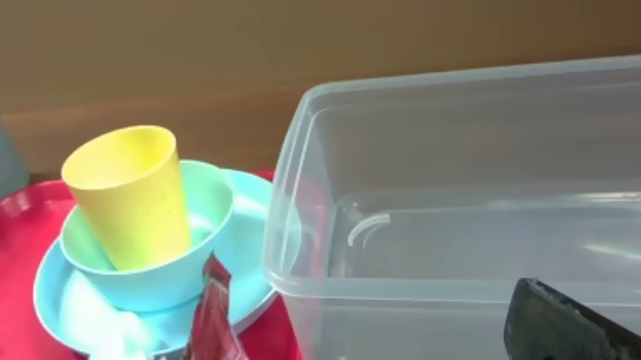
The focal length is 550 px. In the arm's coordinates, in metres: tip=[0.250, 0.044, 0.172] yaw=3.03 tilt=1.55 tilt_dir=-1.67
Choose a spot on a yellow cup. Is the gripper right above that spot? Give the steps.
Yellow cup: at (141, 180)
Going straight down, the gripper lands: below the image
Offset right in the image ≈ -0.083 m
Offset up in the image ≈ 0.198 m
Image right, in the arm's axes = (cos(yaw), sin(yaw)) = (cos(3.03), sin(3.03)) = (-0.994, 0.111)
Image up, in the arm's axes = (-sin(yaw), cos(yaw)) = (-0.111, -0.994)
Move = offset right · image right + offset up · image up = -0.083 · (-0.994, 0.111) + 0.198 · (-0.111, -0.994) = (0.061, -0.206) m
Target = tip + move = (0.250, 0.044) + (0.061, -0.206) = (0.311, -0.162) m
Distance to move = √(0.061² + (-0.206)²) = 0.215 m
Lined up (within 0.02 m)? 0.215 ≥ 0.02, so no
